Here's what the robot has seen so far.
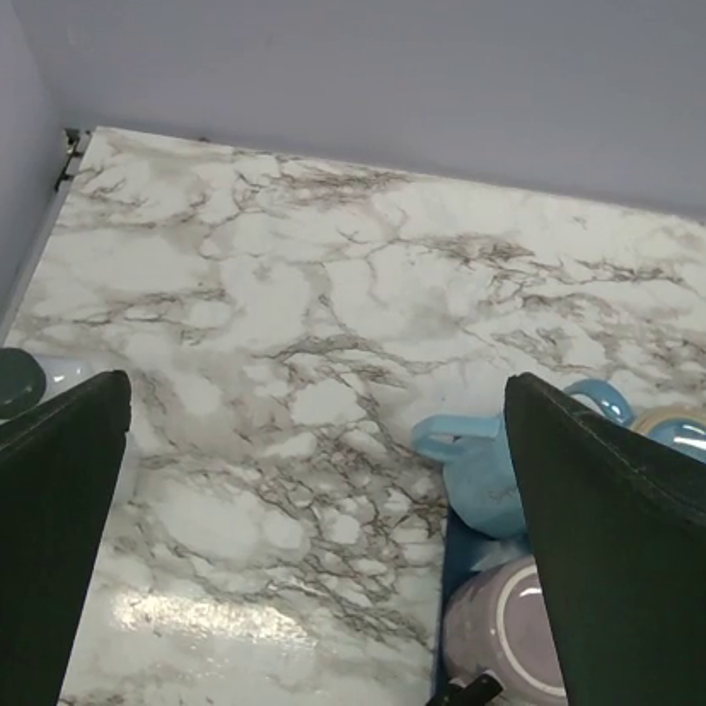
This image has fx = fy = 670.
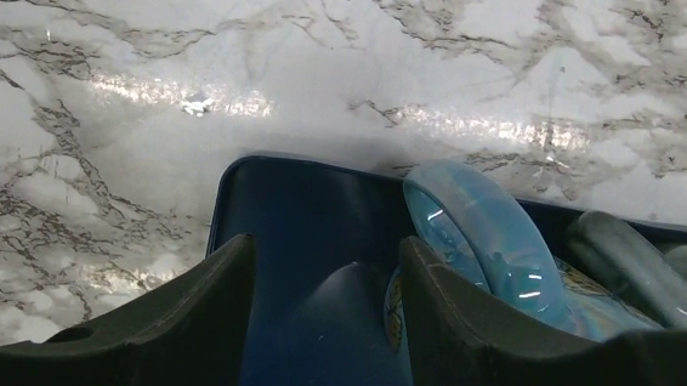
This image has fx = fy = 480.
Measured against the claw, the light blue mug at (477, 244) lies right.
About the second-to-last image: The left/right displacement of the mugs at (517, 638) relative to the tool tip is 106 millimeters to the right.
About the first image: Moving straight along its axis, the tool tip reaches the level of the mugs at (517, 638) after 16 millimeters.
